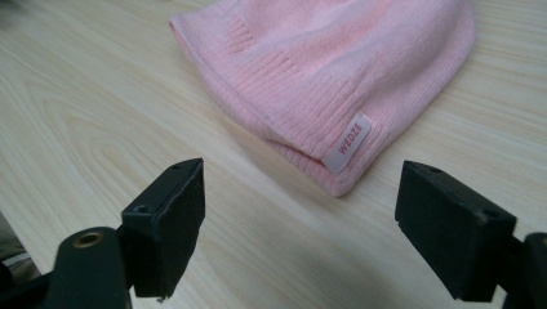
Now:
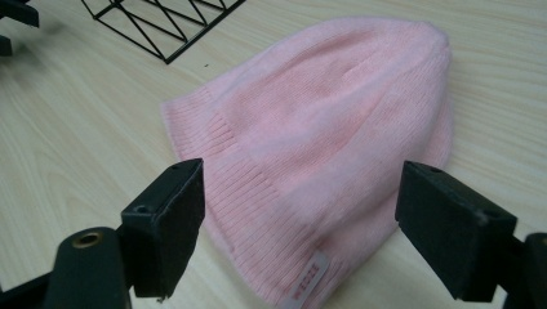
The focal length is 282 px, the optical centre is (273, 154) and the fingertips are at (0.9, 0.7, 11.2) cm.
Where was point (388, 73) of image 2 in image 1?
out of view
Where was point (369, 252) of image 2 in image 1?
[408, 122]
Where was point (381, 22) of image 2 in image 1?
out of view
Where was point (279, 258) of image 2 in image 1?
[320, 117]
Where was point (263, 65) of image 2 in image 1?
out of view
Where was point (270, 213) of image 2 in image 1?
[303, 86]
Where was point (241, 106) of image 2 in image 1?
[259, 10]
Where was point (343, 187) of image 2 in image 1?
[382, 46]
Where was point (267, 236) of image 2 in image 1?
[304, 102]
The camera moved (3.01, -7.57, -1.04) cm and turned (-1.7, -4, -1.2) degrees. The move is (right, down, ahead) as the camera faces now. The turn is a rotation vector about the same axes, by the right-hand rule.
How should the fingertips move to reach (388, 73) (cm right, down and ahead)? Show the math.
Match in image 1: out of view, so can't triangulate
Depth by eye ≈ 18.8 cm
Right of the camera = (x − centre x) × depth ÷ focal length = (388 − 273) × 18.8 ÷ 282 = 7.7 cm
Down from the camera = (y − centre y) × depth ÷ focal length = (73 − 154) × 18.8 ÷ 282 = -5.4 cm
Offset = (right, down, depth) − fingertips = (7.7, -5.4, 18.8) − (0.9, 0.7, 11.2) = (6.8, -6.1, 7.6) cm
Would the fingertips close on that exact spot? no
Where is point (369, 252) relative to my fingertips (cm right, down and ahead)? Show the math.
Match in image 1: (408, 122)
Lens distortion: small
Without the rotation = (408, 122) rotated by (1.7, 4, 1.2) degrees = (434, 115)
Shift in y = 115 − 252 = -137 px
Pixels from centre = 115 − 154 = -39 px
Depth = (focal length × move down − pixels from centre × move ahead) ÷ shift = (282 × (-7.57) − (-39) × (-1.04)) ÷ (-137) = (-2134.74 − 40.56) ÷ (-137) = -2175.3 ÷ (-137) = 15.9 cm
Right of the camera ≈ 5.5 cm
Down from the camera ≈ 5.6 cm
Offset = (right, down, depth) − fingertips = (5.5, 5.6, 15.9) − (0.9, 0.7, 11.2) = (4.6, 4.9, 4.7) cm
Would the fingertips close on that exact spot? no
